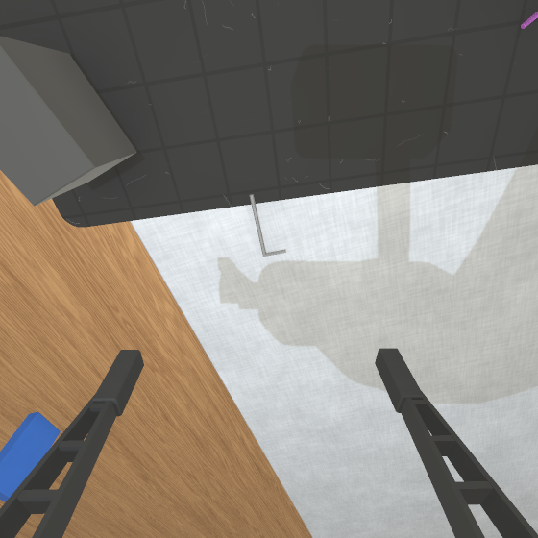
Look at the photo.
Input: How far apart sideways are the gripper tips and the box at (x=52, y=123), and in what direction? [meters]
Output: From here, 0.100 meters to the left.
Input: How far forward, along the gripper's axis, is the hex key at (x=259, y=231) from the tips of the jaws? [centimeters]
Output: Estimated 12.8 centimeters.
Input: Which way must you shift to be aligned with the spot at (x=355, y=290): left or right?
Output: right
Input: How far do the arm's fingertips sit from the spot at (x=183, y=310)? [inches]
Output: Estimated at 6.7 inches.
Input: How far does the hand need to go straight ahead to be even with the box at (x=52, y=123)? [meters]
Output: 0.073 meters or so.
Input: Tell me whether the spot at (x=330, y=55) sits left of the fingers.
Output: No
